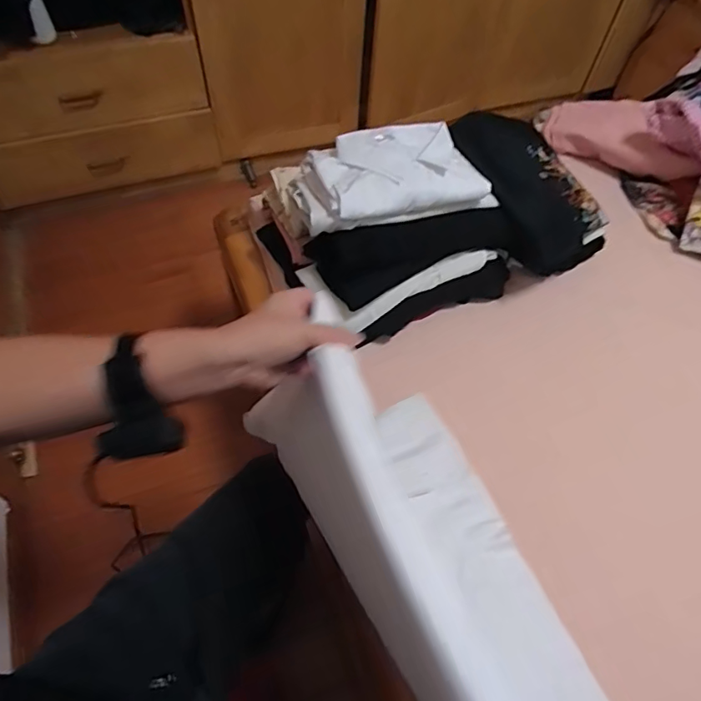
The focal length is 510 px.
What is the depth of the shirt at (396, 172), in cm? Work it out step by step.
Opposite edges: (303, 210), (486, 179)
Real size: about 27.9 cm
Apparent size = sqrt((486 - 303)^2 + (210 - 179)^2) = 186 px
Distance = focal length * real size / apparent size = 510 * 27.9 / 186 = 76.5 cm
